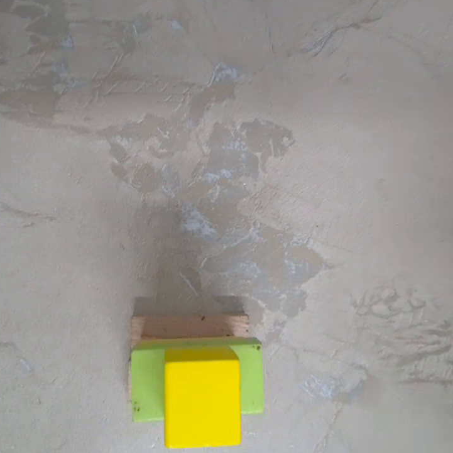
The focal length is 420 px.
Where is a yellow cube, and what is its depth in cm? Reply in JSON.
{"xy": [201, 369], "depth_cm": 16.2}
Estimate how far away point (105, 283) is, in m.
0.279
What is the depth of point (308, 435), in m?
0.283
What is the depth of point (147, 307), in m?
0.280
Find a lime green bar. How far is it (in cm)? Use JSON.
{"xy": [151, 351], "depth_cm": 19.1}
